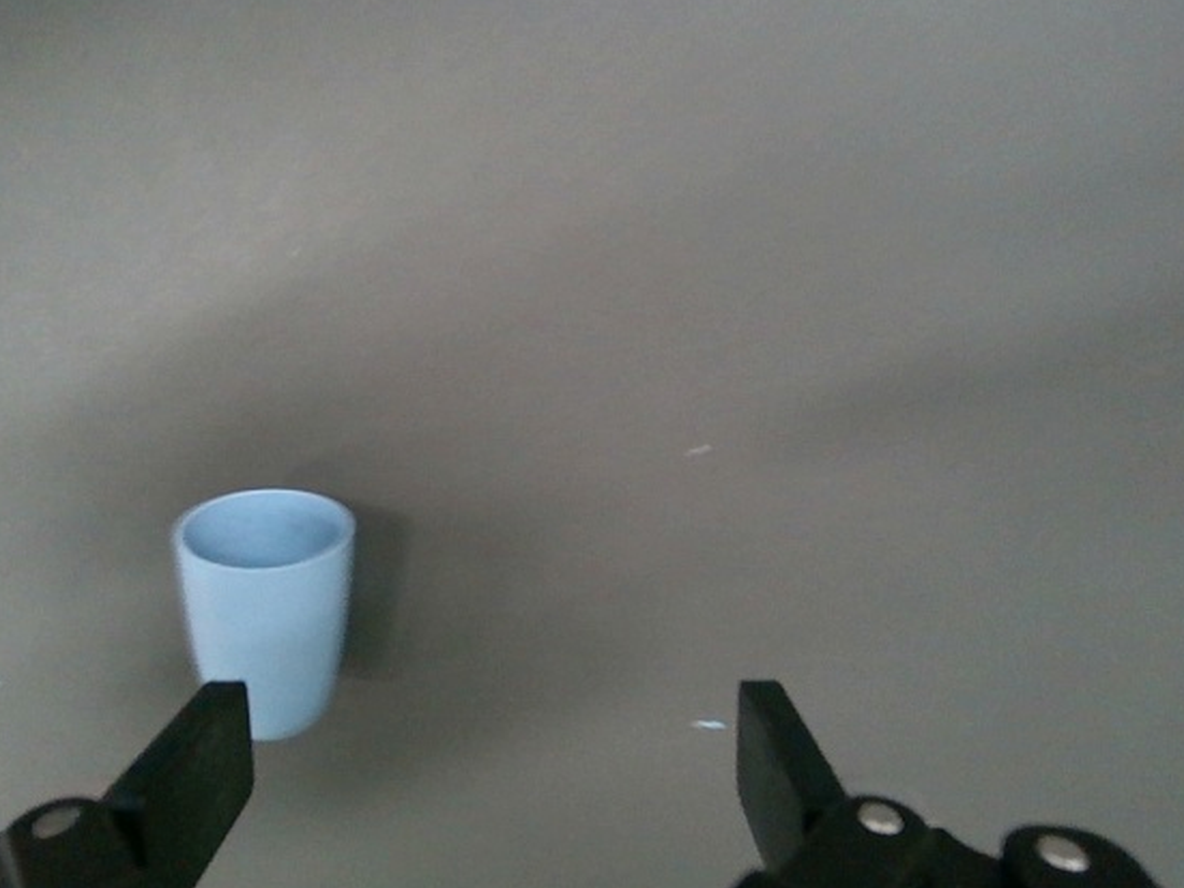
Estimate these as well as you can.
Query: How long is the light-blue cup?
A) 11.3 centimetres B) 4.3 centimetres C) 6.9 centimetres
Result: A)
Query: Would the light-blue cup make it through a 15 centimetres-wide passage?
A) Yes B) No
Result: A)
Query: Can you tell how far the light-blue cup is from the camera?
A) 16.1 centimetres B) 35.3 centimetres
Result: B)
